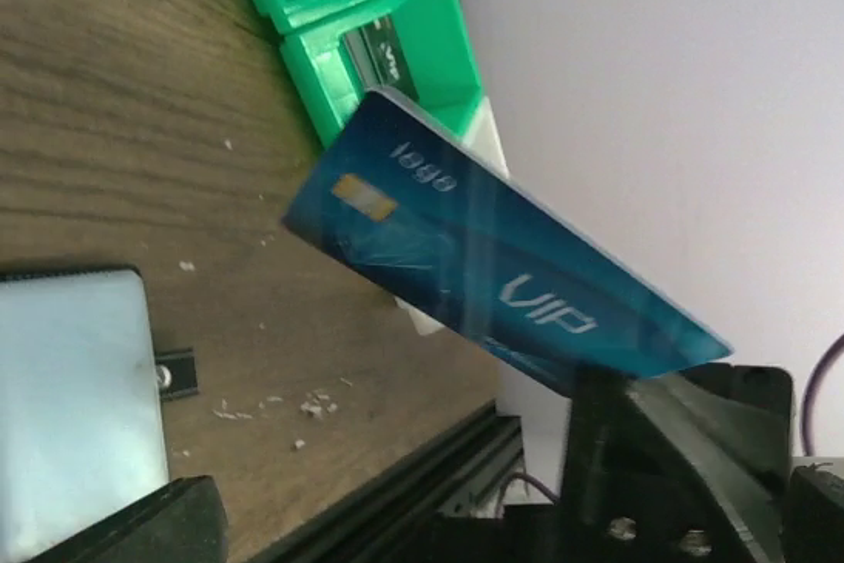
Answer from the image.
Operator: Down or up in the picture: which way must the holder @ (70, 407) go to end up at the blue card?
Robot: Up
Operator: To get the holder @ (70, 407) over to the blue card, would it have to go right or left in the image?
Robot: Right
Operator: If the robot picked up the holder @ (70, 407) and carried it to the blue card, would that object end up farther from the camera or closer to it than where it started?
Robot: Closer
